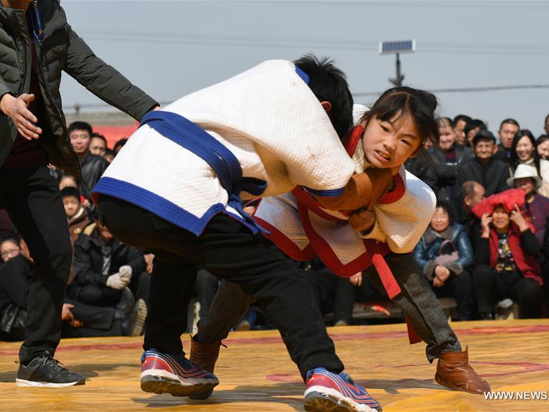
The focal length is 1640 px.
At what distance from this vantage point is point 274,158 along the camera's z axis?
5.52 meters

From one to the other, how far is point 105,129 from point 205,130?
2799 centimetres

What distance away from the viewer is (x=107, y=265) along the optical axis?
1471 cm

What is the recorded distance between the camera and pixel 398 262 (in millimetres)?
6700

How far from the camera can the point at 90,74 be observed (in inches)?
301

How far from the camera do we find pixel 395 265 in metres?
6.70

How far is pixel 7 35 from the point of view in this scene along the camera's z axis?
718 centimetres

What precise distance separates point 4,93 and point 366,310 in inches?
350

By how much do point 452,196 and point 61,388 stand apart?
367 inches

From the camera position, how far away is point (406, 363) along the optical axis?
8.61 meters

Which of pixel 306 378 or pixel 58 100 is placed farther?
pixel 58 100

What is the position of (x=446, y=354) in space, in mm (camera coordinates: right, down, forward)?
(695, 600, 6610)

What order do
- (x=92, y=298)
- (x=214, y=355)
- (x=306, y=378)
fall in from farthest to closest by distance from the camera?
(x=92, y=298), (x=214, y=355), (x=306, y=378)

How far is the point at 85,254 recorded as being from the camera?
578 inches

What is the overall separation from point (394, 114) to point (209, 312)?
1380 mm

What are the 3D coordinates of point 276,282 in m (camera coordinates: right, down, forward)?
(0.01, 0.25, 5.34)

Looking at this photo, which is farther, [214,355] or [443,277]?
[443,277]

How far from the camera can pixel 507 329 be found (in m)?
12.2

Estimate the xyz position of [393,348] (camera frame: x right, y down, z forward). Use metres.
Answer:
(0.75, 0.89, 10.28)

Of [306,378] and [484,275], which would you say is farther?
[484,275]

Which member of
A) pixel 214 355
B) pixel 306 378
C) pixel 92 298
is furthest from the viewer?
pixel 92 298

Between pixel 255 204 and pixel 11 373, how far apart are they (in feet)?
6.00

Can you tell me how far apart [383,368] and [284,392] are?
183 centimetres
